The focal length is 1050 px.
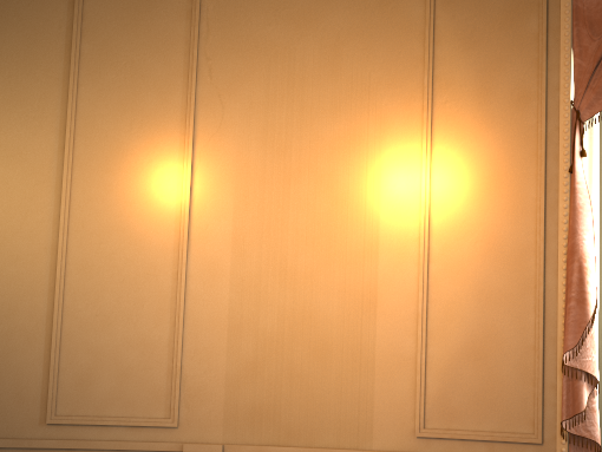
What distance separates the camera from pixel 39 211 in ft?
19.4

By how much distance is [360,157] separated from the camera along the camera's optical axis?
581 cm

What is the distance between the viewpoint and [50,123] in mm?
6003

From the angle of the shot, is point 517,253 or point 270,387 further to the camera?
point 270,387

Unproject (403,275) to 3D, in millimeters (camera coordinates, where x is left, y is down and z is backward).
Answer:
(-551, 267, -5612)

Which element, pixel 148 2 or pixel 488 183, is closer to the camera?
pixel 488 183

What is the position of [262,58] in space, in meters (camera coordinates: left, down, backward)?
(0.22, -0.96, -6.06)

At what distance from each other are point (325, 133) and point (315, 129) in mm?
63

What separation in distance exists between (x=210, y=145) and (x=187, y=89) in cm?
36

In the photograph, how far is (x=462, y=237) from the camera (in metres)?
5.49

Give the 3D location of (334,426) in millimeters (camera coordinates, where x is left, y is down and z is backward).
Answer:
(-182, 1084, -5624)

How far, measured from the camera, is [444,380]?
542 centimetres

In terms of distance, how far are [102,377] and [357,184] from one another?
5.78 feet

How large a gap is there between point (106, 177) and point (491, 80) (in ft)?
7.25

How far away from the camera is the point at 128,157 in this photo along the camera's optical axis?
19.8 feet

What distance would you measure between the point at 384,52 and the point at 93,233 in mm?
1911

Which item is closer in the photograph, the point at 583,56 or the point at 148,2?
the point at 583,56

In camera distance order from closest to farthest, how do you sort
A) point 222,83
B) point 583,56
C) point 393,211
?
1. point 583,56
2. point 393,211
3. point 222,83

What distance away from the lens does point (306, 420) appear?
567 cm

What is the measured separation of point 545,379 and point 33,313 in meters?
2.79

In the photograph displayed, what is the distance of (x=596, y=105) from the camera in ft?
16.9

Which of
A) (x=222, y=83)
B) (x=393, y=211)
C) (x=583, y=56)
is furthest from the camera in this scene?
(x=222, y=83)

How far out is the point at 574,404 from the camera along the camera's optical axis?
4.92m
